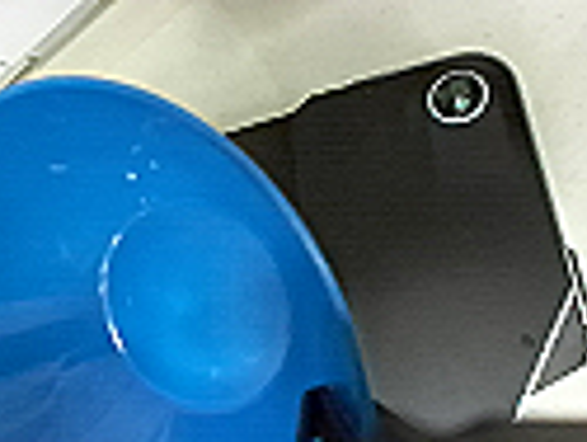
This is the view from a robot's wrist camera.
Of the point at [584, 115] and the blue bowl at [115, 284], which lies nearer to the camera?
Pretty sure it's the blue bowl at [115, 284].
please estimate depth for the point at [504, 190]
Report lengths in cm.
It's roughly 39.5 centimeters from the lens.
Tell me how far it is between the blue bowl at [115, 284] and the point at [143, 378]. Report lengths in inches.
1.7 inches or so.
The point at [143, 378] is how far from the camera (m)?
Close to 0.180 meters.
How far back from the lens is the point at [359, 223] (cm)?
Its depth is about 43.4 centimeters.
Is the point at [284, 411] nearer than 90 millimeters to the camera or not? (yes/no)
No
